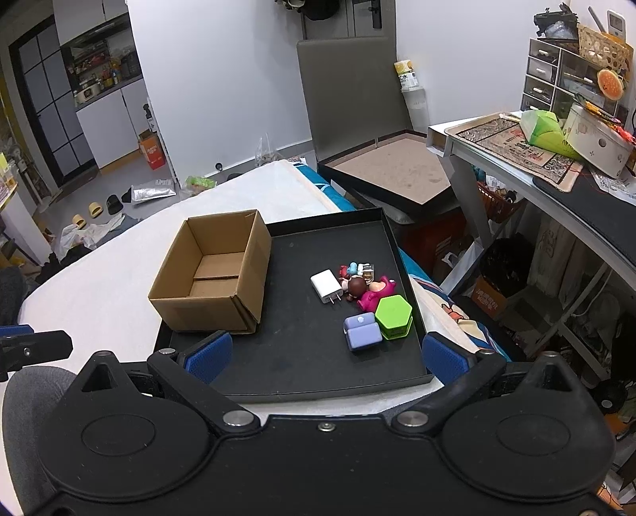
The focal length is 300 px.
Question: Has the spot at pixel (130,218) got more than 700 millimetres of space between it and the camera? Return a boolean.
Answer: true

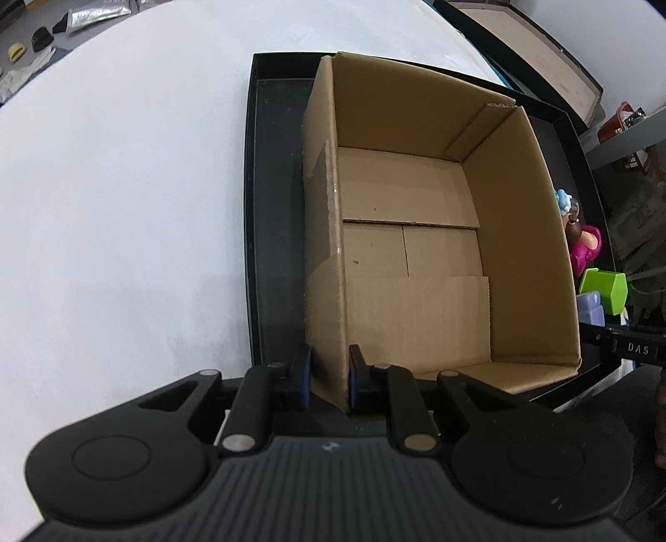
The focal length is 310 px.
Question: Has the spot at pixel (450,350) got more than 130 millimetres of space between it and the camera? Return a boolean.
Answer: true

